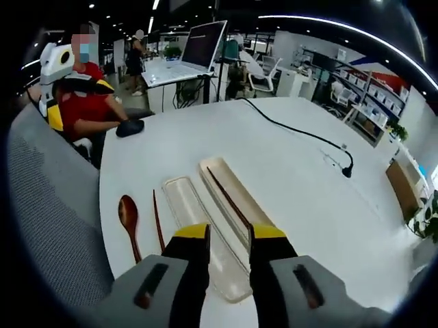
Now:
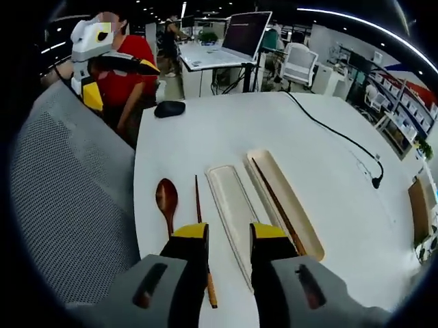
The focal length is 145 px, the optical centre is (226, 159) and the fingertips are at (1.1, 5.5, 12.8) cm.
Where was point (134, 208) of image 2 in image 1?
[101, 225]
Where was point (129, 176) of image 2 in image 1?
[94, 196]
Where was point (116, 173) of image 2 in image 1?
[83, 193]
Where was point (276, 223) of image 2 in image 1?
[236, 229]
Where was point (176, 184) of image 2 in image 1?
[135, 199]
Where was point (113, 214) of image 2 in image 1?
[82, 232]
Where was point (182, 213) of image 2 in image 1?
[143, 227]
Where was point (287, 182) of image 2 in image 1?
[244, 188]
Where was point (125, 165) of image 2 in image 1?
[91, 185]
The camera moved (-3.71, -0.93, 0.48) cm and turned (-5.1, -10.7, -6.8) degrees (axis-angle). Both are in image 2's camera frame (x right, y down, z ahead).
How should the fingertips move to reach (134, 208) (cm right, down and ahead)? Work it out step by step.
Same point in image 1: (101, 225)
Lens distortion: too large to triangulate
Depth by eye ~ 21.5 cm
Right of the camera ~ -16.7 cm
Down from the camera ~ 8.9 cm
From the fingertips = (right, down, depth) - fingertips = (-16.7, 8.9, 21.5) - (1.1, 5.5, 12.8) = (-17.8, 3.4, 8.7) cm
Between the fingers? no
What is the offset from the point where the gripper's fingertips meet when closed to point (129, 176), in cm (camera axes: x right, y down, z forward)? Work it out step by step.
Same point in image 1: (94, 196)
Lens distortion: too large to triangulate
Depth by eye ~ 25.8 cm
Right of the camera ~ -20.8 cm
Down from the camera ~ 3.6 cm
From the fingertips = (right, down, depth) - fingertips = (-20.8, 3.6, 25.8) - (1.1, 5.5, 12.8) = (-21.9, -1.9, 13.0) cm
Between the fingers? no
